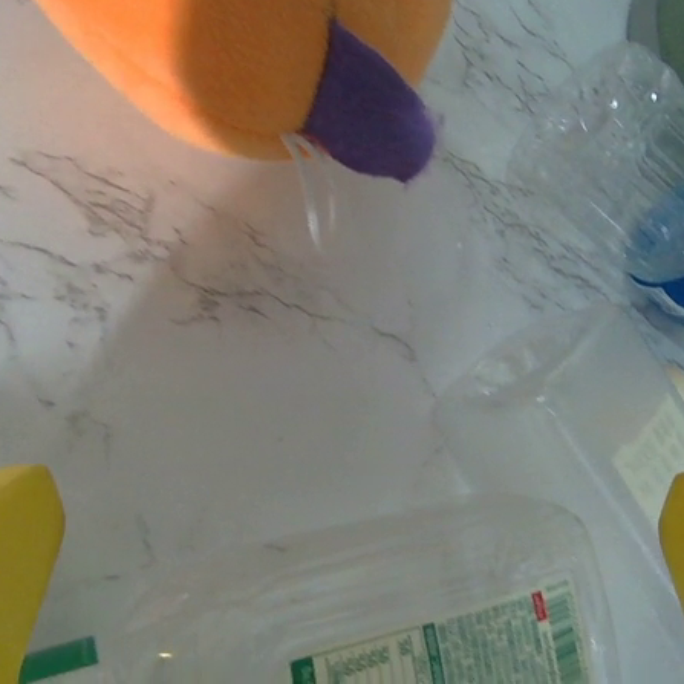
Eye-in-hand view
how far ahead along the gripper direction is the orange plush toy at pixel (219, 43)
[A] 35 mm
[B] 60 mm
B

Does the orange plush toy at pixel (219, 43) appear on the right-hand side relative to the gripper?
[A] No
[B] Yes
A

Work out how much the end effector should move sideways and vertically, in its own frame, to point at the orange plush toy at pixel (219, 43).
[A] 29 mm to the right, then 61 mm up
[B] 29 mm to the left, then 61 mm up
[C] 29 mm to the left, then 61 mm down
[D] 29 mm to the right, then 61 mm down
B

